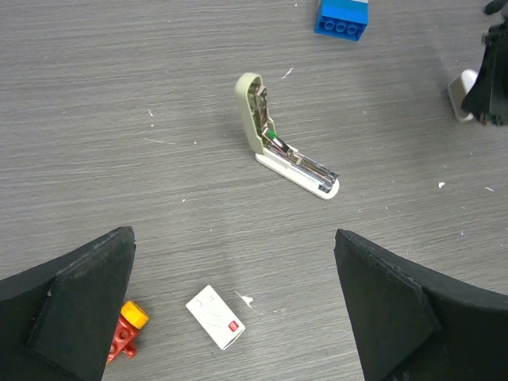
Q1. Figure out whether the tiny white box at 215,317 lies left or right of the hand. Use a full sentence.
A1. Relative to the gripper, the tiny white box at 215,317 is on the left.

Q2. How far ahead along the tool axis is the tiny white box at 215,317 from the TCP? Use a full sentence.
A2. The along-axis distance from the fingertips to the tiny white box at 215,317 works out to 3.8 cm.

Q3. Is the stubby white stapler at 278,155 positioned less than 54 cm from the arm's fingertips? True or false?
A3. True.

